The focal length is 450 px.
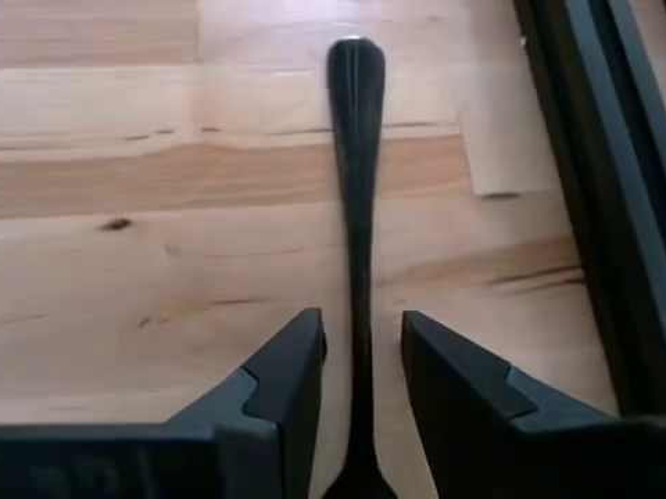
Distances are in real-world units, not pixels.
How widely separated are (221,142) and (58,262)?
1.83 inches

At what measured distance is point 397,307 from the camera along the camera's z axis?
106 mm

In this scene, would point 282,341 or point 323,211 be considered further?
point 323,211

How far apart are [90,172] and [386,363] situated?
8.3 centimetres

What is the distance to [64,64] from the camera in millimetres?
111

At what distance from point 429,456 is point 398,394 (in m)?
0.02

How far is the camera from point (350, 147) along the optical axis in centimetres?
11.4

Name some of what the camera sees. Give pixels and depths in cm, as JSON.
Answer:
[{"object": "single black utensil", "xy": [355, 167], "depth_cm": 11.3}]

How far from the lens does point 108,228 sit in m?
0.10

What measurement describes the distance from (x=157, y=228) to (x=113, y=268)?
1.3cm

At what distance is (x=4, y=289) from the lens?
0.10 metres

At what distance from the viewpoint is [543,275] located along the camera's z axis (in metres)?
0.11

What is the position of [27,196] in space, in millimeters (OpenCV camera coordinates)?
(-71, -12, 102)

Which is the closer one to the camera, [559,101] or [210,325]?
[210,325]

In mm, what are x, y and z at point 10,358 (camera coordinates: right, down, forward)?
(-68, 23, 93)

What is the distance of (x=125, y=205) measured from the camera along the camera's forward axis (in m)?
0.10

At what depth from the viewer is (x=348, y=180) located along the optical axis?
0.11m
